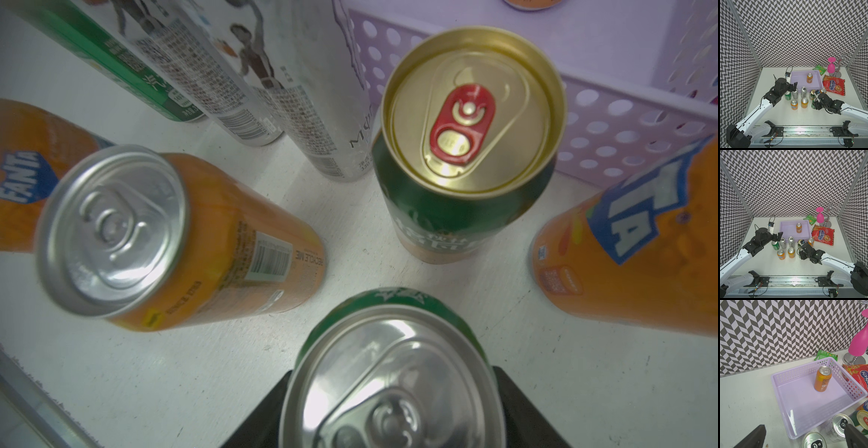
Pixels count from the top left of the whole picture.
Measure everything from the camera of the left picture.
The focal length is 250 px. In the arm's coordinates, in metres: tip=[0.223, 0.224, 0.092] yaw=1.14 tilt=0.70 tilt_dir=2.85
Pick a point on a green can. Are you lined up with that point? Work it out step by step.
Green can: at (389, 349)
Where the gripper would land, going straight down: (380, 378)
Gap right in the image ≈ 0.005 m
Gap up in the image ≈ 0.015 m
Image right, in the arm's axes = (cos(yaw), sin(yaw)) = (cos(1.14), sin(1.14)) = (0.418, 0.909)
Image up, in the arm's axes = (-sin(yaw), cos(yaw)) = (-0.909, 0.418)
Move = gap right × image right + gap up × image up = 0.005 × (0.418, 0.909) + 0.015 × (-0.909, 0.418) = (-0.012, 0.011) m
New position = tip + move = (0.223, 0.224) + (-0.012, 0.011) = (0.211, 0.235) m
Length of the move = √((-0.012)² + 0.011²) = 0.016 m
Lined up (within 0.02 m)? 0.016 < 0.02, so yes
